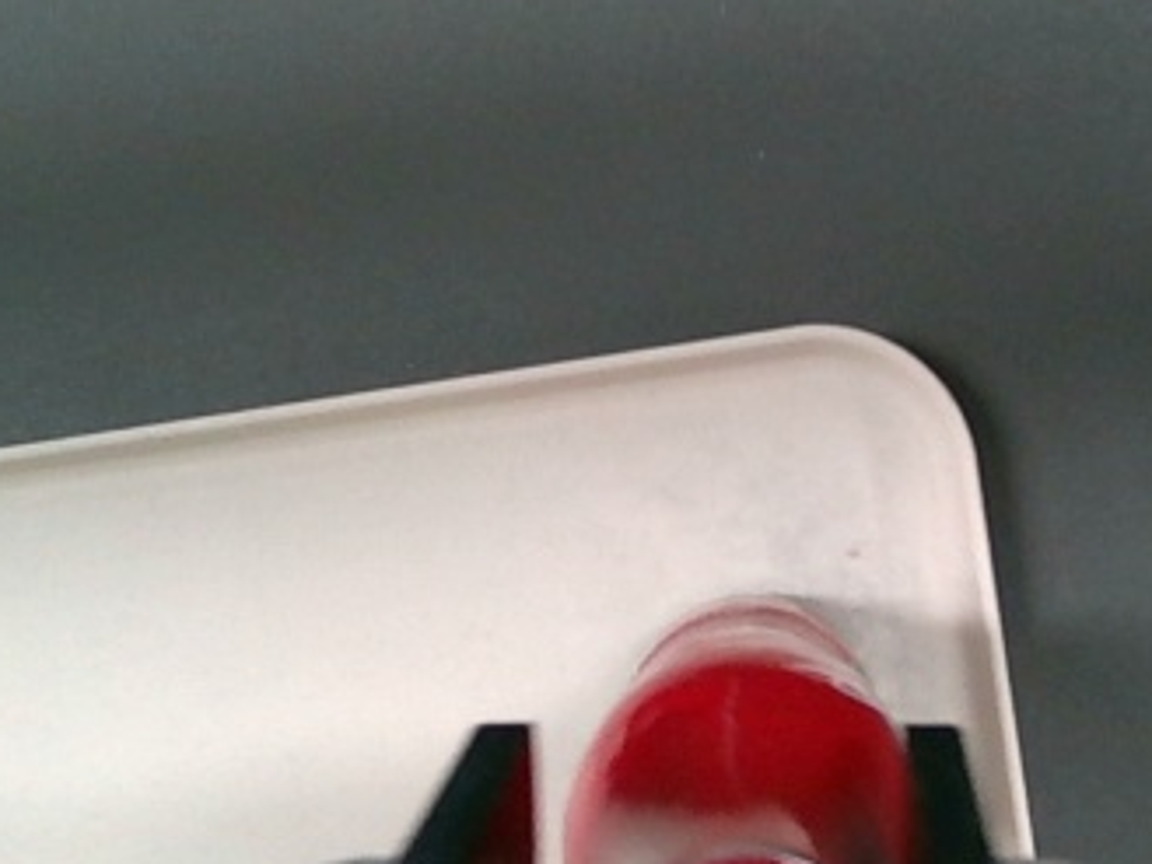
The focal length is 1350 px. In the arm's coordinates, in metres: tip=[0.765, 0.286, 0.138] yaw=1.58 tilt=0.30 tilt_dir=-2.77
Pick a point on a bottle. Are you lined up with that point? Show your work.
Bottle: at (737, 802)
Going straight down, the gripper lands at: (697, 797)
Error right in the image ≈ 0.007 m
Error up in the image ≈ 0.003 m
Image right, in the arm's axes = (cos(yaw), sin(yaw)) = (cos(1.58), sin(1.58)) = (-0.009, 1.000)
Image up, in the arm's axes = (-sin(yaw), cos(yaw)) = (-1.000, -0.009)
Move = error right × image right + error up × image up = 0.007 × (-0.009, 1.000) + 0.003 × (-1.000, -0.009) = (-0.003, 0.007) m
Target = tip + move = (0.765, 0.286) + (-0.003, 0.007) = (0.762, 0.293) m
Length of the move = √((-0.003)² + 0.007²) = 0.008 m
Lined up (within 0.02 m)? 0.008 < 0.02, so yes
